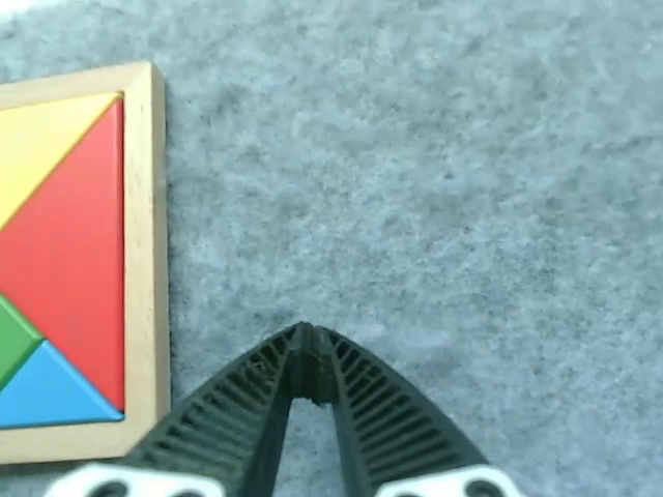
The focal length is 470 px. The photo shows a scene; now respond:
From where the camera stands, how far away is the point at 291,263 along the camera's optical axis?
0.466 ft

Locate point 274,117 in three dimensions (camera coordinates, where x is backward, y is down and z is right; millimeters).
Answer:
(-151, -42, -22)

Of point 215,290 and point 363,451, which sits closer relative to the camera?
point 363,451

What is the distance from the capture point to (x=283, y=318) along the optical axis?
0.458 ft

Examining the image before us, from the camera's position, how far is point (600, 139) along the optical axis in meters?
0.14

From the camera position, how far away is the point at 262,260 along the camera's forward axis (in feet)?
0.47

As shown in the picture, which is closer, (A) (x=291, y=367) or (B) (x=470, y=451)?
(B) (x=470, y=451)

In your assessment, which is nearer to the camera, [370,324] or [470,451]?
[470,451]

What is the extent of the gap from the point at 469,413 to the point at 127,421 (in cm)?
9.5

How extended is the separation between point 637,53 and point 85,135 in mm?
170

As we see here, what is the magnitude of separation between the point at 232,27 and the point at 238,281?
8.6 cm

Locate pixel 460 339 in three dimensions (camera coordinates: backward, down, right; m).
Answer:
(-0.132, 0.026, 0.033)

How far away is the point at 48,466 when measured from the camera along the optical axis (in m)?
0.14

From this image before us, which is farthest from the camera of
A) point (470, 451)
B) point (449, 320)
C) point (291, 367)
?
point (449, 320)

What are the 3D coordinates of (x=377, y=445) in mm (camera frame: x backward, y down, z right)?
(-85, 36, 6)

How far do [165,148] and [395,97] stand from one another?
7.6 cm

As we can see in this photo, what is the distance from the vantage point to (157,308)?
5.42 inches

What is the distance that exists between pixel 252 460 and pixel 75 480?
0.03 m

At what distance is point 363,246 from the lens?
0.459 feet

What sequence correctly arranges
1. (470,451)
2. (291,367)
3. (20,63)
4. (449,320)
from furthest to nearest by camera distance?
1. (20,63)
2. (449,320)
3. (291,367)
4. (470,451)

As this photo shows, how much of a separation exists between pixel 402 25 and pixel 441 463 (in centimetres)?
12.9

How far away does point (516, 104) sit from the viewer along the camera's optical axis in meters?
0.14

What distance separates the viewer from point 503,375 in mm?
129
